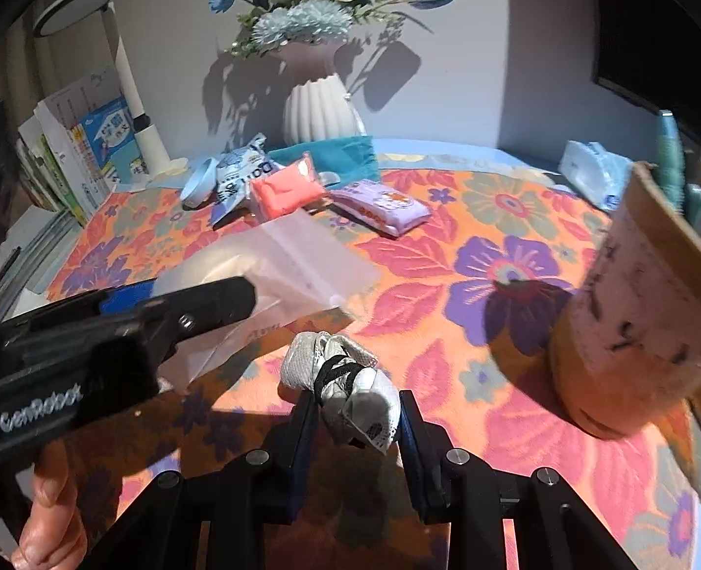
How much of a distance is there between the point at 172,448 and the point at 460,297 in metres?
0.21

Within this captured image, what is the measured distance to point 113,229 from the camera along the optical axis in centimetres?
35.6

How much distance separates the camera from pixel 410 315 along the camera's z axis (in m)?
0.19

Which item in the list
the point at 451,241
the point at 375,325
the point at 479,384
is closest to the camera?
the point at 479,384

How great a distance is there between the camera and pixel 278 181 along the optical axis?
0.813 feet

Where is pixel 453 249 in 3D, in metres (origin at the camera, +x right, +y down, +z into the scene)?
(0.080, -0.029, 0.227)

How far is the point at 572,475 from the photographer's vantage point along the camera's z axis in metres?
0.10

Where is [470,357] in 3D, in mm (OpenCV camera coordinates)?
(69, 40, 160)

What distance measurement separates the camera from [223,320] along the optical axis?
11.1 centimetres

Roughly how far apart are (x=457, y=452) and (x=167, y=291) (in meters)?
0.14

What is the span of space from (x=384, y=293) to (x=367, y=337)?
1.48 inches

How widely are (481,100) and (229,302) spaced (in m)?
0.44

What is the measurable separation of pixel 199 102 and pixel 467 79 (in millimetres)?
457

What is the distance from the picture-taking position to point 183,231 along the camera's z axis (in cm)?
30.3

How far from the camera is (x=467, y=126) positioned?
39.4 cm

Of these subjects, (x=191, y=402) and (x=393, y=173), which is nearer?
(x=191, y=402)

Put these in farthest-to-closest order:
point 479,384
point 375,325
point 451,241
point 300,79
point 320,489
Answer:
point 300,79 → point 451,241 → point 375,325 → point 479,384 → point 320,489

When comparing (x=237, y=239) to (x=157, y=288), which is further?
(x=237, y=239)

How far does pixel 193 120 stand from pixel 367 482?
2.065ft

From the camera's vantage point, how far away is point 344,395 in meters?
0.10

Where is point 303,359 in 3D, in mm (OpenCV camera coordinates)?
(-19, 30, 118)

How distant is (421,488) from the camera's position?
0.07m

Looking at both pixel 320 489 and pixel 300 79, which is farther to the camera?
pixel 300 79
